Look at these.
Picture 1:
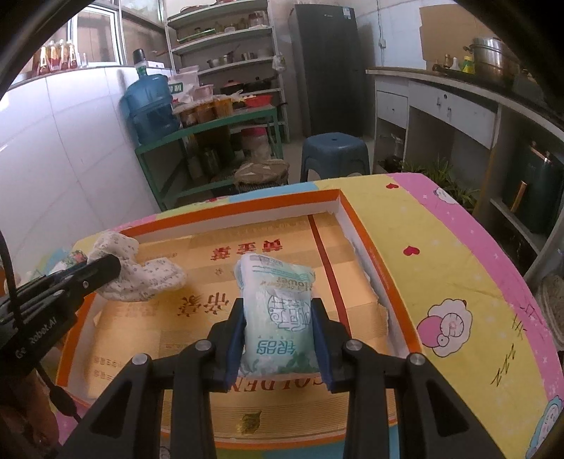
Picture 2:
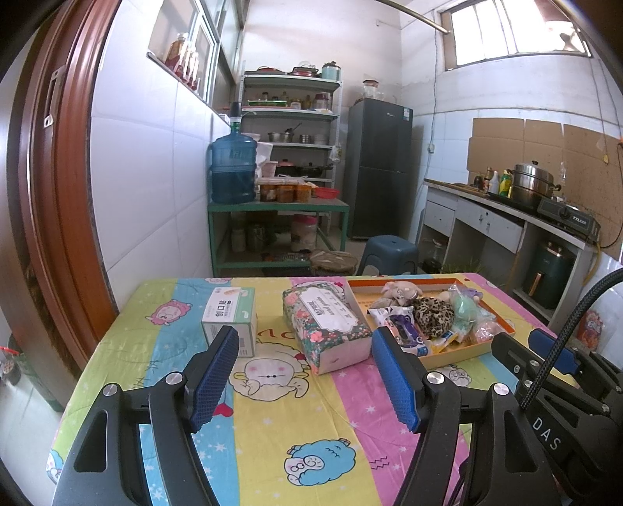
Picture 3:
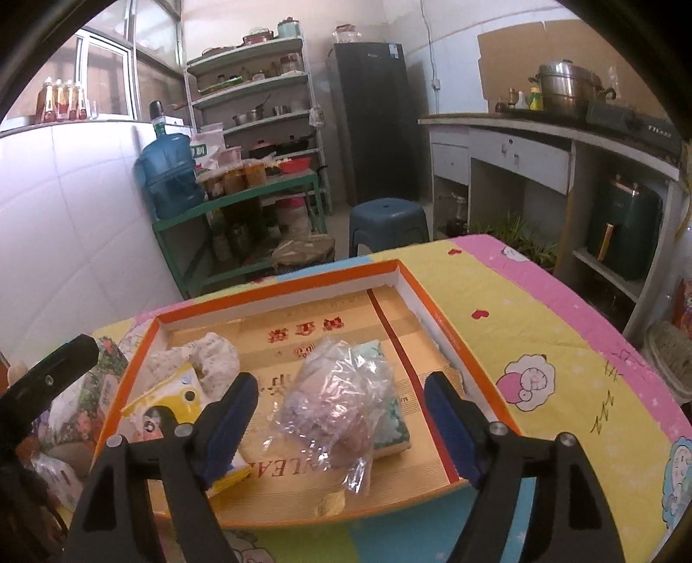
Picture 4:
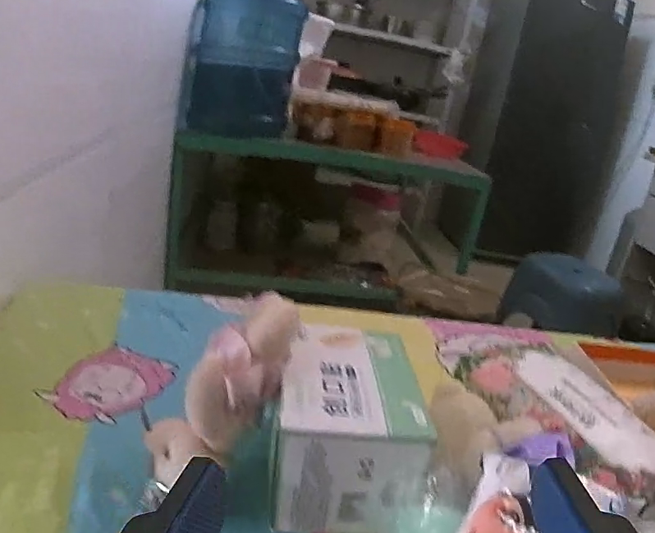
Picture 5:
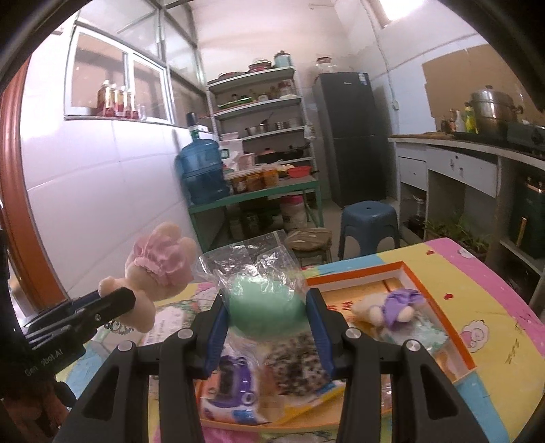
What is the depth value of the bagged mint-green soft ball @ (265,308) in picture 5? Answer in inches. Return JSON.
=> {"estimate_in": 4.2}
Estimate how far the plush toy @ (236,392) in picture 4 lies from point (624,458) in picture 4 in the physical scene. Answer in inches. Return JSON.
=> {"estimate_in": 7.3}
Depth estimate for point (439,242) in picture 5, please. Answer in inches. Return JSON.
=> {"estimate_in": 14.6}
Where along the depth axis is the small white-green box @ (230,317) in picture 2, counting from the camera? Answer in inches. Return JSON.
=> {"estimate_in": 11.6}
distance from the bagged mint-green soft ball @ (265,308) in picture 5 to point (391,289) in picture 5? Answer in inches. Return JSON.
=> {"estimate_in": 10.9}
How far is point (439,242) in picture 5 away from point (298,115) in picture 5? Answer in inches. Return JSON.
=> {"estimate_in": 93.0}
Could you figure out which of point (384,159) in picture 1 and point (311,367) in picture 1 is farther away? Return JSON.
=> {"estimate": "point (384,159) in picture 1"}
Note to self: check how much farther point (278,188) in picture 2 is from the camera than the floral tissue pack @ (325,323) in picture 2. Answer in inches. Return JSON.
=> {"estimate_in": 39.4}
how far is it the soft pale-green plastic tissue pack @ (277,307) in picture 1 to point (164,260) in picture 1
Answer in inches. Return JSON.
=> {"estimate_in": 4.7}
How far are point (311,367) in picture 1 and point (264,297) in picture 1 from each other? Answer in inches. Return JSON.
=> {"estimate_in": 1.7}
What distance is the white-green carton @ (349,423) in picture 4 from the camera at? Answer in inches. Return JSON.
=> {"estimate_in": 7.7}
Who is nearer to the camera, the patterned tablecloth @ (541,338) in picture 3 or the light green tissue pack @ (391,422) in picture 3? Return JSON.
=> {"estimate": "light green tissue pack"}
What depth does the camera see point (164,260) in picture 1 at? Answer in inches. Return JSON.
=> {"estimate_in": 6.7}
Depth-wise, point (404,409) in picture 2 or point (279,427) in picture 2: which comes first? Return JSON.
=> {"estimate": "point (404,409) in picture 2"}
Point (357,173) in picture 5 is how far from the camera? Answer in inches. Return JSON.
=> {"estimate_in": 79.4}
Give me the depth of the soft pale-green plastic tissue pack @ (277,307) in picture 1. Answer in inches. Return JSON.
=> {"estimate_in": 4.2}
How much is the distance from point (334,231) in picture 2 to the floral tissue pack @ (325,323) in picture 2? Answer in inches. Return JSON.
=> {"estimate_in": 97.3}
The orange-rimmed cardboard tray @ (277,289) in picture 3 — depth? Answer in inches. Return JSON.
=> {"estimate_in": 11.1}
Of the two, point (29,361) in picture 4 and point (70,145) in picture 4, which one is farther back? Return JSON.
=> {"estimate": "point (70,145) in picture 4"}
